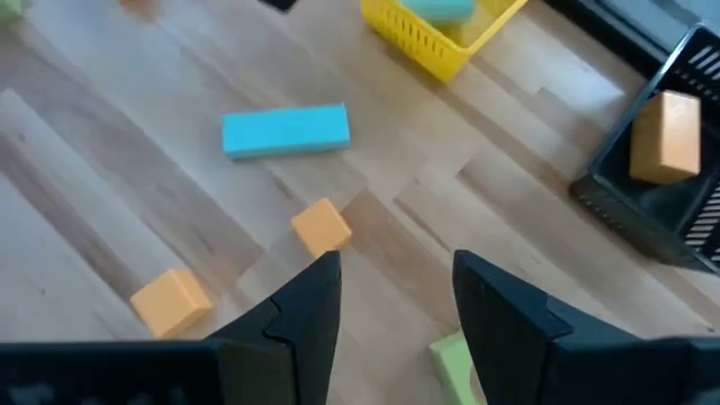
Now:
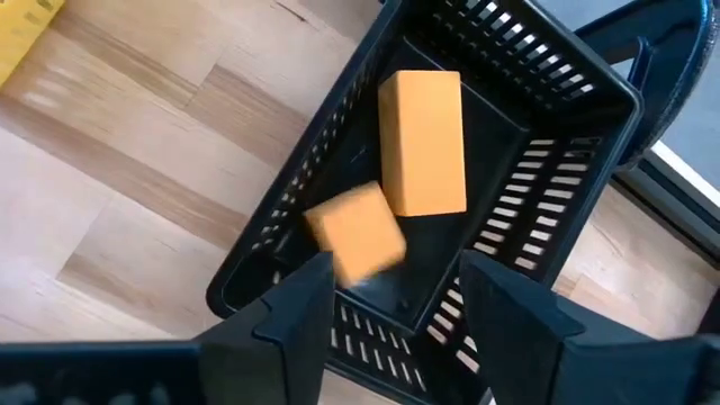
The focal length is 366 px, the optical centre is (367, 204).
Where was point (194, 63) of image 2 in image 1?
[530, 85]
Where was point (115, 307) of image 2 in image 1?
[478, 201]
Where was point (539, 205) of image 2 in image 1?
out of view
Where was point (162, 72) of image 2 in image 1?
[515, 87]
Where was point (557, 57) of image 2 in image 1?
out of view
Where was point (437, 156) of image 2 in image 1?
[686, 137]
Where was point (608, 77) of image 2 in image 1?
out of view
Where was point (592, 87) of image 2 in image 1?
out of view
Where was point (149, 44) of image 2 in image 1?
[510, 73]
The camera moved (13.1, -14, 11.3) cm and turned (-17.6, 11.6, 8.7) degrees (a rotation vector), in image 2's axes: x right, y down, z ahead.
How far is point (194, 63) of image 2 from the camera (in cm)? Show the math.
Same point in image 1: (530, 85)
Lens distortion: small
With the camera's turn undone = (530, 85) rotated by (17.6, -11.6, -8.7) degrees = (437, -66)
Parallax in x = 437 - 194 = 243 px
Pixels from centre = 437 - 367 = 70 px
Depth = (focal length × move right - pixels from centre × move ahead) / parallax = (366 × 13.1 - 70 × 11.3) / 243 = (4794.6 - 791) / 243 = 4003.6 / 243 = 16.5 cm
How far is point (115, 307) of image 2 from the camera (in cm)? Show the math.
Same point in image 1: (478, 201)
Lens distortion: small
With the camera's turn undone = (478, 201) rotated by (17.6, -11.6, -8.7) degrees = (394, 75)
Parallax in x = 394 - 115 = 279 px
Pixels from centre = 394 - 367 = 27 px
Depth = (focal length × move right - pixels from centre × move ahead) / parallax = (366 × 13.1 - 27 × 11.3) / 279 = (4794.6 - 305.1) / 279 = 4489.5 / 279 = 16.1 cm
